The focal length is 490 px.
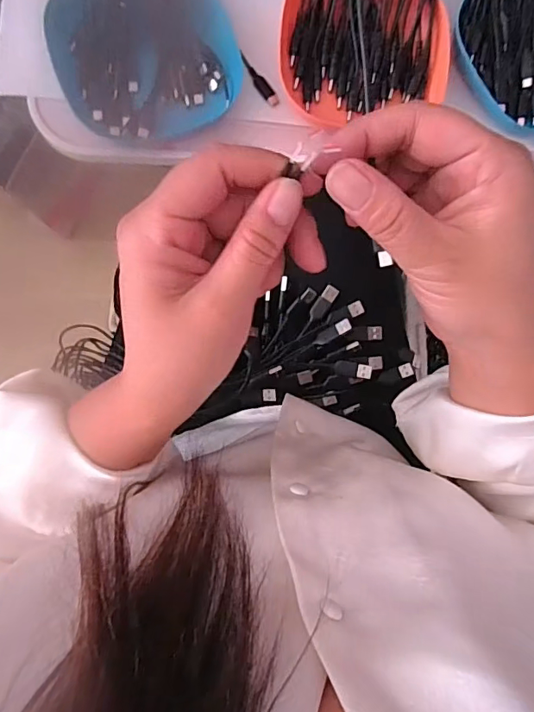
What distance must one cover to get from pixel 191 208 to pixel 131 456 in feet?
0.443

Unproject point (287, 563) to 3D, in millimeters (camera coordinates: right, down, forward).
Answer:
(10, 98, 232)

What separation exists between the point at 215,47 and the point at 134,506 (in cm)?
36.4

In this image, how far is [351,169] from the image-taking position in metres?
0.189

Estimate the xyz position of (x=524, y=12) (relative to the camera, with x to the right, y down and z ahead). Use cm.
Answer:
(21.7, -28.9, 41.5)

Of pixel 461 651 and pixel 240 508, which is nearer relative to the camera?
pixel 461 651

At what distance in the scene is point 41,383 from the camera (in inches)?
11.94

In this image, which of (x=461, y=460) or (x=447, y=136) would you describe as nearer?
(x=447, y=136)

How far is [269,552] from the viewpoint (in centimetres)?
23.5

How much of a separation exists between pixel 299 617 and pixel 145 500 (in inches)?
3.68

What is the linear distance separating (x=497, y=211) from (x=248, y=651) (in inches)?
7.85

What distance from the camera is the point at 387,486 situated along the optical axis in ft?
0.944

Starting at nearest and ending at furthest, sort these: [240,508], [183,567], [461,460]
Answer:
1. [183,567]
2. [240,508]
3. [461,460]

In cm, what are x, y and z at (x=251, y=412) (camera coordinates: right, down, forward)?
(-1.4, 5.3, 45.6)

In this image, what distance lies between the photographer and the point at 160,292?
0.653 feet

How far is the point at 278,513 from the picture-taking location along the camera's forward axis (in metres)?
0.258

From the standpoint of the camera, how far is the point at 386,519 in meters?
0.263

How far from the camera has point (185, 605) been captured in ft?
0.661

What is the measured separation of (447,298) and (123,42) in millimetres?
350

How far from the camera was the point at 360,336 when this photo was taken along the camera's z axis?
45.3 centimetres

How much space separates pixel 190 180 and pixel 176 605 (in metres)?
0.170

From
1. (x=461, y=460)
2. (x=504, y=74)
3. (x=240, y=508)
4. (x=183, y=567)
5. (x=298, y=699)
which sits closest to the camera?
(x=298, y=699)
